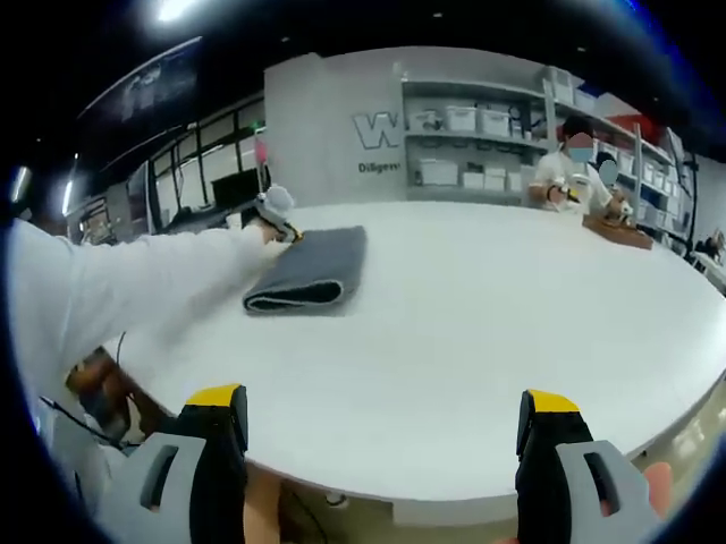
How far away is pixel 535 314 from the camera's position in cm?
29.7

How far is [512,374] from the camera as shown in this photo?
21.4cm

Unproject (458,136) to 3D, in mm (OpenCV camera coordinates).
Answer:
(750, -1310, 1758)

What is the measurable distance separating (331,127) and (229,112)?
6.709 ft

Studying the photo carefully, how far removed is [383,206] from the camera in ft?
3.520

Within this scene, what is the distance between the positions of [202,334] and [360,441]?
0.979ft

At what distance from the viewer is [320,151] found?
2.495 metres

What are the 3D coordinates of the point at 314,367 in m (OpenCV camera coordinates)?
(-0.067, 0.095, 0.251)

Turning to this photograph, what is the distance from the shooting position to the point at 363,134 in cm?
241.7

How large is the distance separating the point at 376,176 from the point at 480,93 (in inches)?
62.80

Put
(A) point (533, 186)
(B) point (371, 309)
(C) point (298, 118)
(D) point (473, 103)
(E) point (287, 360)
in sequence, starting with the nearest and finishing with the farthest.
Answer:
(E) point (287, 360), (B) point (371, 309), (A) point (533, 186), (D) point (473, 103), (C) point (298, 118)

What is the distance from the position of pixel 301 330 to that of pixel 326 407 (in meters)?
0.133

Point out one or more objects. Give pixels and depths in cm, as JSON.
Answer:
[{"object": "towel", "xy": [310, 271], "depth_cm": 39.6}, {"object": "tabletop", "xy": [477, 317], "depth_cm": 30.8}]

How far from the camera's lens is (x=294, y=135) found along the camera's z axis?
2.374 meters

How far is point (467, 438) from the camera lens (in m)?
0.161

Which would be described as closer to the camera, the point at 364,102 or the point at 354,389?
the point at 354,389

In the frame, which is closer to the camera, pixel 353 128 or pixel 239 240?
pixel 239 240

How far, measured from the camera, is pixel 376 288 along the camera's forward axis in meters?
0.400
